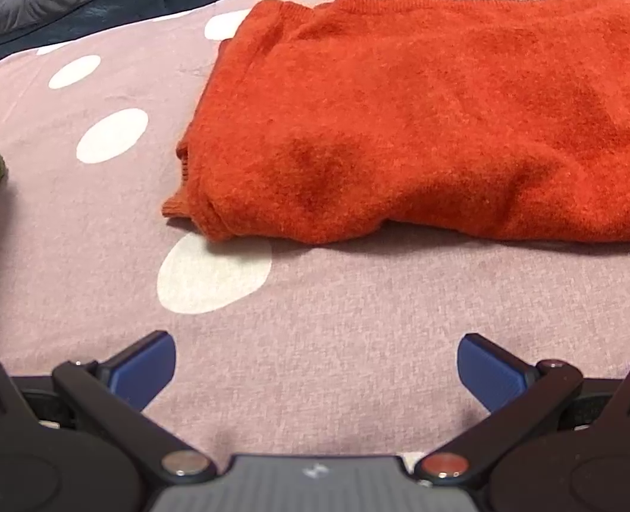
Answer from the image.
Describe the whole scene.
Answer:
A folded orange-red knit garment lies on a dusty pink fabric with white spots. A dark gripper with two blue-padded fingers reaches in from the bottom edge. Some dark fabric is visible in the top left corner.
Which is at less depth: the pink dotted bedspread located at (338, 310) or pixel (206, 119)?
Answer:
It looks like the pink dotted bedspread located at (338, 310) is nearer.
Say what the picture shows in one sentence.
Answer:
A gripper is held open in front of a folded orange-red knit garment on a pink, white-spotted fabric.
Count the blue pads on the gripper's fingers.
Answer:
Two
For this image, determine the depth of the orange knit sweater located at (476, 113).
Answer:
Roughly 24.0 cm from the viewpoint.
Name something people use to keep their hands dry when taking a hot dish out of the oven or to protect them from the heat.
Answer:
Oven mitts
